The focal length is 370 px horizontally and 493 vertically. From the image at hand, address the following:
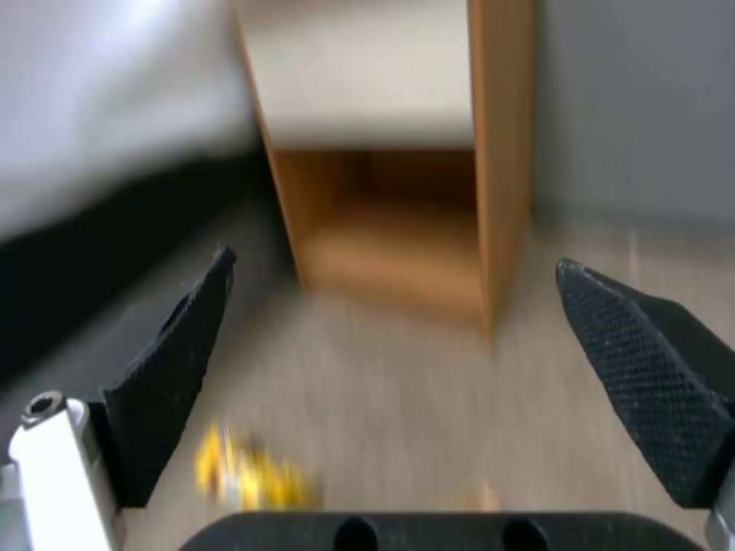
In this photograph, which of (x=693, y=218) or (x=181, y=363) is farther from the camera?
(x=693, y=218)

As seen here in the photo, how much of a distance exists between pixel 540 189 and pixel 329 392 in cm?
51.7

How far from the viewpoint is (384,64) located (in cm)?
48.0

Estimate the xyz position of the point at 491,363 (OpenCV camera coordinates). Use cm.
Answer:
(17.2, 9.3, 51.8)

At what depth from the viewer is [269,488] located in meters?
0.460

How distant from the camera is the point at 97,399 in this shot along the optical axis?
0.237ft

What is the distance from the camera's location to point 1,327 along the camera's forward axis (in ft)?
1.447

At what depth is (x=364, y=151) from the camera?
0.922 meters

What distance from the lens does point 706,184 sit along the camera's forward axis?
1.945 ft

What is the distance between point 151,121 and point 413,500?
1.683 feet

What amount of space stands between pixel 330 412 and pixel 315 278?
28.8cm

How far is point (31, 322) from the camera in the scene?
46.5cm

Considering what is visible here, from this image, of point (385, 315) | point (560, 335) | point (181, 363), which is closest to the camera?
point (181, 363)

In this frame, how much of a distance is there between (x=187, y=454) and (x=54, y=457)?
0.573m

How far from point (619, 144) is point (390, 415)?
528mm

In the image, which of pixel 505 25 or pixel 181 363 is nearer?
pixel 181 363

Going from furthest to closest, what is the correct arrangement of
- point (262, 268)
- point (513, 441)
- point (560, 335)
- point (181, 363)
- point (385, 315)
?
point (262, 268)
point (385, 315)
point (560, 335)
point (513, 441)
point (181, 363)

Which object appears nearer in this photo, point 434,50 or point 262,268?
point 434,50

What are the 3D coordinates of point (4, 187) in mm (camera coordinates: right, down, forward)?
(-406, -73, 410)

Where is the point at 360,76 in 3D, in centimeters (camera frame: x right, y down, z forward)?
(-1.2, -20.5, 50.7)

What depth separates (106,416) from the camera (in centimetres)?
7.3

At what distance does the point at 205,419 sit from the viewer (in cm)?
57.3

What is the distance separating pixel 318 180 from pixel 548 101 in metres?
0.459
